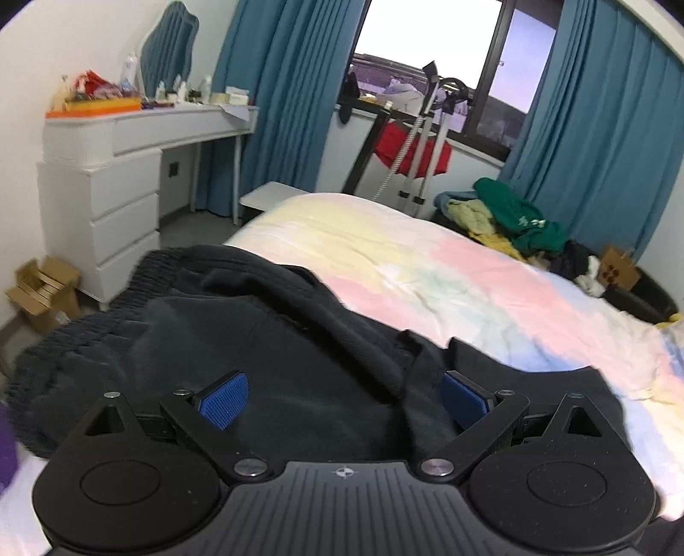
Question: what is distance of the spot at (400, 154) to the camera
(Unit: meters) Round it. Digits only.
Answer: 1.3

Question: What's the distance between the spot at (539, 78) and the spot at (400, 154), in meters? Round it. Digits only.
Answer: 1.3

Question: distance from camera to the spot at (378, 294), in meters? Round it. Digits only.
Answer: 0.5

Question: How far away from the viewer does the spot at (225, 170) sit, in meters? Round it. Digits only.
Answer: 1.9

Question: How far is the spot at (119, 367) from the spot at (582, 207), in meters? Round it. Digits only.
Answer: 2.3

Question: Where along the depth axis is the spot at (582, 207), counting from the camera, in meters? Round it. Digits only.
Answer: 1.6

